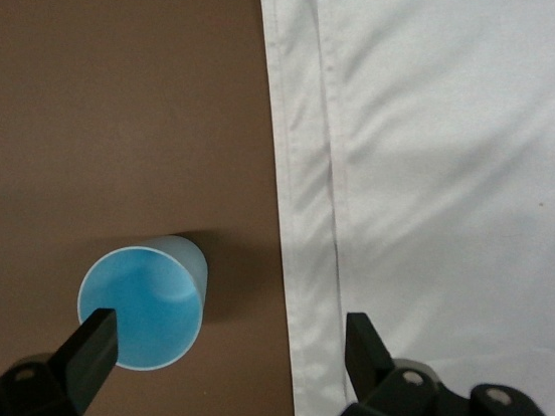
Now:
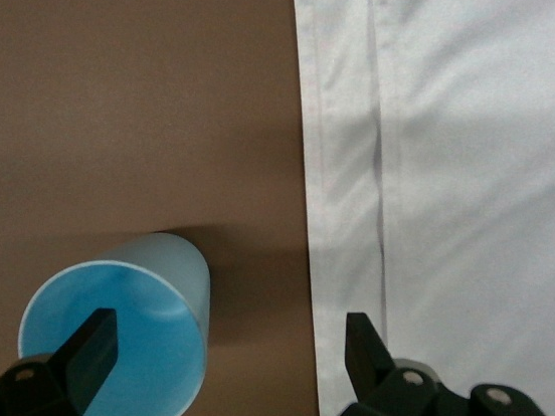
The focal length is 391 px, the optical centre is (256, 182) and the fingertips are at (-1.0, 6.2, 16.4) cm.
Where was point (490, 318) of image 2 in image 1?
[420, 299]
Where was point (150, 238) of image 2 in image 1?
[162, 238]
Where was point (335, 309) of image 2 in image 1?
[302, 294]
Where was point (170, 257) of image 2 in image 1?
[177, 249]
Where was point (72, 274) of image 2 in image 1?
[112, 258]
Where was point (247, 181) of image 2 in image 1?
[235, 196]
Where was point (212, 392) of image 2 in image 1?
[206, 359]
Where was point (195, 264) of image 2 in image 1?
[196, 258]
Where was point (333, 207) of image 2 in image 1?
[298, 216]
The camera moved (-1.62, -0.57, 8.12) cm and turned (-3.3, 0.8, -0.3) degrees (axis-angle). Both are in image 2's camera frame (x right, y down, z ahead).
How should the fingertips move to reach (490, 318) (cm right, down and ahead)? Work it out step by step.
Same point in image 1: (420, 299)
Lens distortion: small
Corrected for the turn = (420, 299) rotated by (3.3, -0.8, 0.3) degrees = (411, 275)
Disparity in x = 411 - 490 = -79 px
Pixels from centre = 411 - 256 = 155 px
Depth = (focal length * move right - pixels from centre * move ahead) / disparity = (391 * (-1.62) - 155 * 8.12) / (-79) = (-633.42 - 1258.6) / (-79) = -1892.02 / (-79) = 23.9 cm
Right of the camera: about 14.5 cm
Down from the camera: about 8.4 cm
From the fingertips = (right, down, depth) - fingertips = (14.5, 8.4, 23.9) - (-1.0, 6.2, 16.4) = (15.5, 2.2, 7.5) cm
Would the fingertips close on that exact spot? no
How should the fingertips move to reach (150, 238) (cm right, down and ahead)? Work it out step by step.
Same point in image 1: (162, 238)
Lens distortion: small
Corrected for the turn = (162, 238) rotated by (3.3, -0.8, 0.3) degrees = (157, 215)
Disparity in y = 215 - 238 = -23 px
Pixels from centre = 215 - 182 = 33 px
Depth = (focal length * move down - pixels from centre * move ahead) / disparity = (391 * (-0.57) - 33 * 8.12) / (-23) = (-222.87 - 267.96) / (-23) = -490.83 / (-23) = 21.3 cm
Right of the camera = (x - centre x) * depth / focal length = (150 - 256) * 21.3 / 391 = -5.8 cm
Down from the camera = (y - centre y) * depth / focal length = (238 - 182) * 21.3 / 391 = 3.1 cm
From the fingertips = (right, down, depth) - fingertips = (-5.8, 3.1, 21.3) - (-1.0, 6.2, 16.4) = (-4.8, -3.1, 4.9) cm
Would the fingertips close on that exact spot? no
